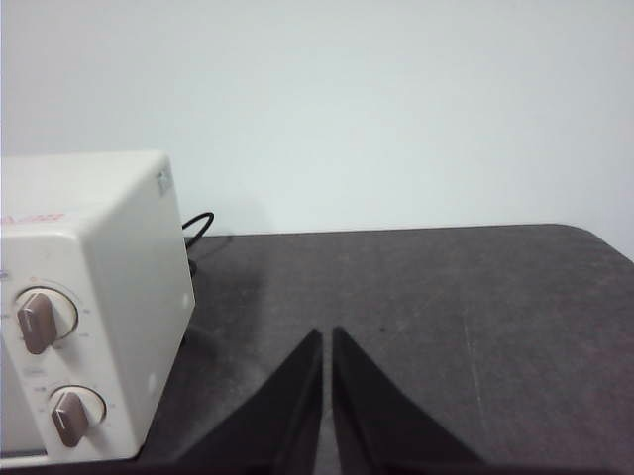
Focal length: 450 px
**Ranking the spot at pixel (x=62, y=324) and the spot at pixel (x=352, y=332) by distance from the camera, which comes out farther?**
the spot at pixel (x=352, y=332)

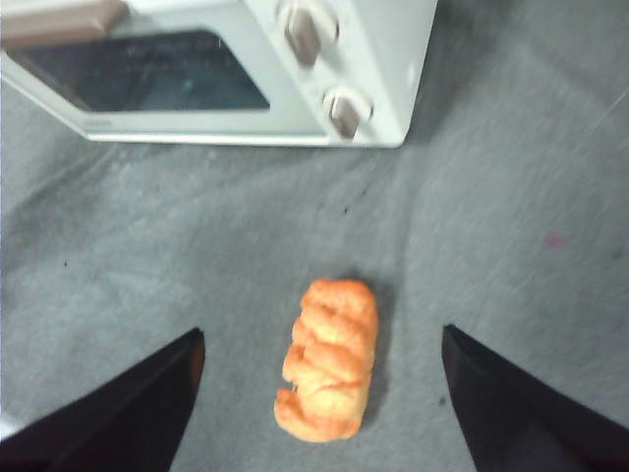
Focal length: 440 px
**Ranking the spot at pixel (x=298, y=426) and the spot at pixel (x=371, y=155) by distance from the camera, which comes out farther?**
the spot at pixel (x=371, y=155)

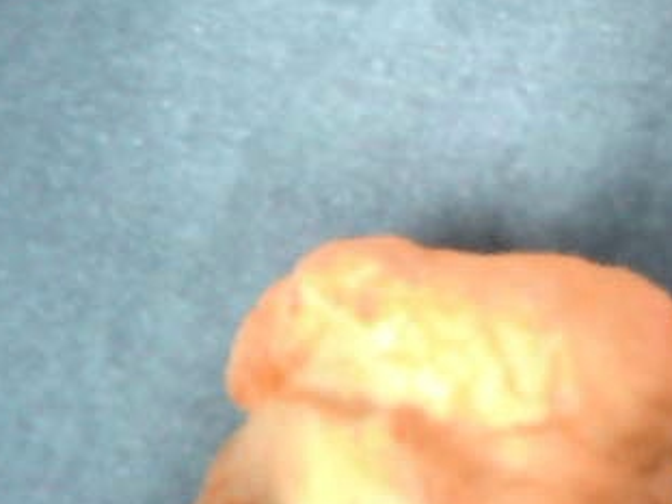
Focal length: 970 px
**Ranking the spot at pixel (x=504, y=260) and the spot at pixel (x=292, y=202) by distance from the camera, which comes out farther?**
the spot at pixel (x=292, y=202)

